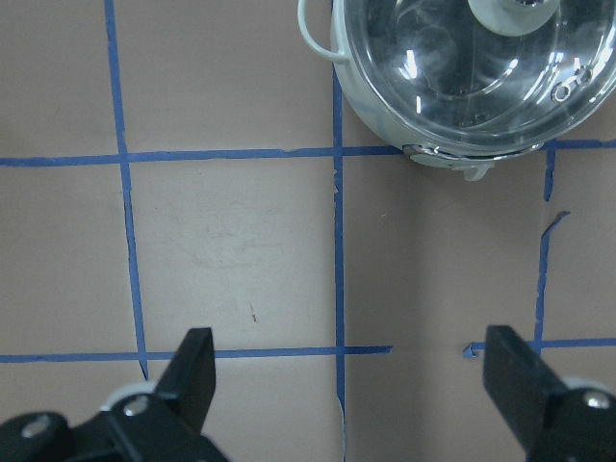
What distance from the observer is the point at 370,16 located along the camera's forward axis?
415mm

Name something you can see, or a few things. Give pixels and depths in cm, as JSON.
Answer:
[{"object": "pot", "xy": [385, 130], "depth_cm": 41.4}]

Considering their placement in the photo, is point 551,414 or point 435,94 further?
point 435,94

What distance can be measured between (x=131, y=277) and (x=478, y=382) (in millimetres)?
435

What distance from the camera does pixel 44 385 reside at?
546 mm

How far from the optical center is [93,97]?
0.488 metres

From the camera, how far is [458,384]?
55.0cm

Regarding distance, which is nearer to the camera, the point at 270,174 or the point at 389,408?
the point at 270,174

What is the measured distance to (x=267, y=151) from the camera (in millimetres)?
500

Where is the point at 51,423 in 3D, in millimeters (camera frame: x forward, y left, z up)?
(94, 56, -41)

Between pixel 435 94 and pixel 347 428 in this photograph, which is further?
pixel 347 428

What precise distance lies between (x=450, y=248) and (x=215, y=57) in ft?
1.107

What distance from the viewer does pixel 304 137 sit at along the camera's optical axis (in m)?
0.497

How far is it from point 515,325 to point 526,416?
46.6cm

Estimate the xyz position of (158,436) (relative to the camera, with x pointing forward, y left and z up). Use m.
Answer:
(0.088, 0.031, -0.040)

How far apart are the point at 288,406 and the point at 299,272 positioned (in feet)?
0.560

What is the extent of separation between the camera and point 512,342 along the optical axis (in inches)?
5.12

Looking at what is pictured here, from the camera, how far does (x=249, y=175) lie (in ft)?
1.654
